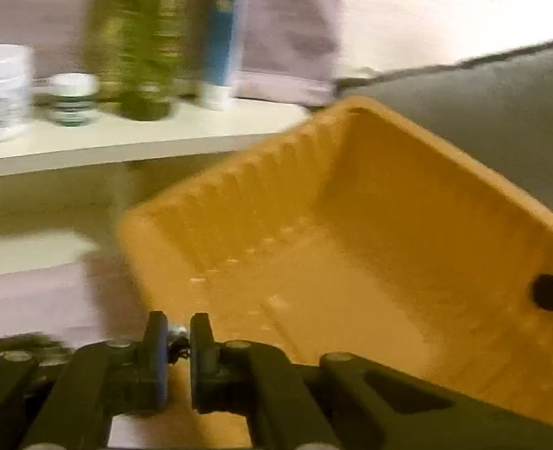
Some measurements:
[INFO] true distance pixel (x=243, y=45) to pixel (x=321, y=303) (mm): 233
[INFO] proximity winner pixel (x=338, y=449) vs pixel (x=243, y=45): pixel (x=338, y=449)
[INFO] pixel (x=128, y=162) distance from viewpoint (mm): 313
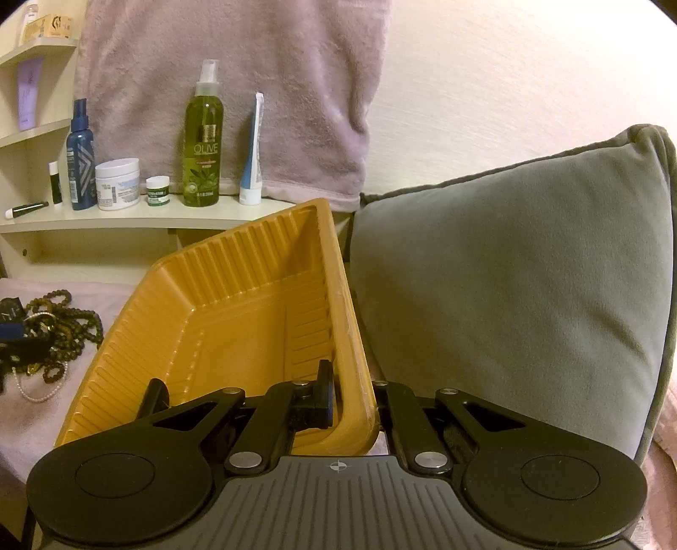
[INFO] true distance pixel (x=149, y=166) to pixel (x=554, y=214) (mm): 447
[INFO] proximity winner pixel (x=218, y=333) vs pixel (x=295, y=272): pixel (x=218, y=333)
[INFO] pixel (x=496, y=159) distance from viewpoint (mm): 458
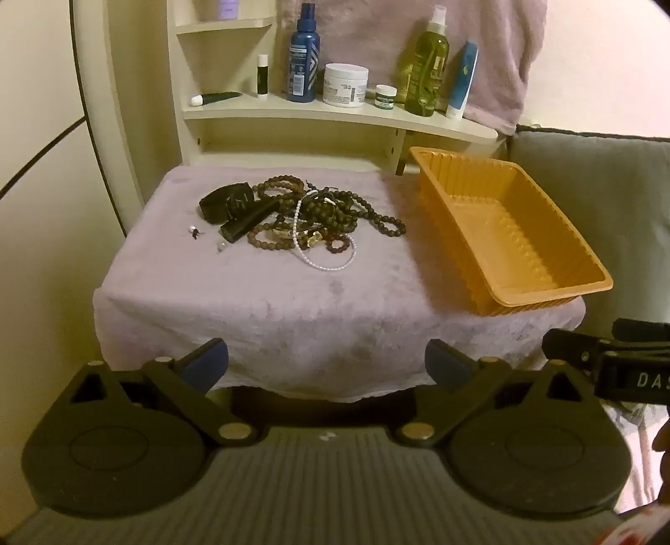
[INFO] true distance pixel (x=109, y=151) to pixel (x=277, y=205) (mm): 372
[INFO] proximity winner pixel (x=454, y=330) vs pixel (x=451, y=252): pixel (x=454, y=330)
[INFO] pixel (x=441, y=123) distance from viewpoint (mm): 420
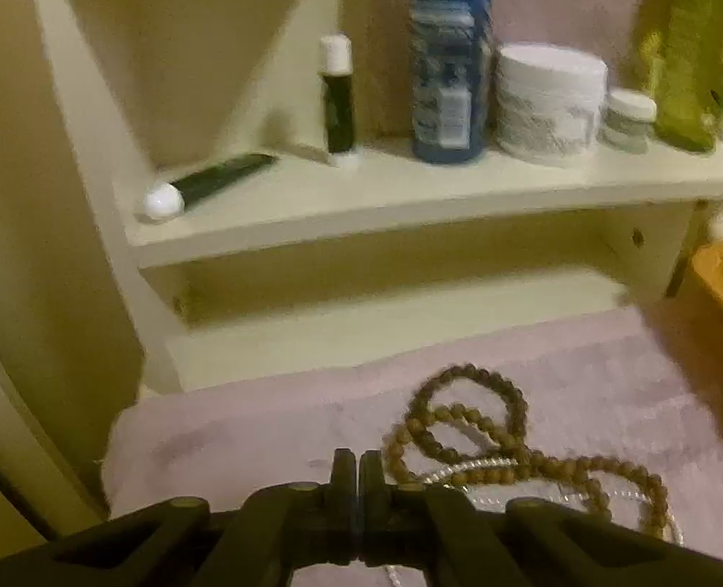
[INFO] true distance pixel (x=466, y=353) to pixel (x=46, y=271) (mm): 284
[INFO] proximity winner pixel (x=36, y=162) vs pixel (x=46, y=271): pixel (x=36, y=162)
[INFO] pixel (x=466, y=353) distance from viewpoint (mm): 297
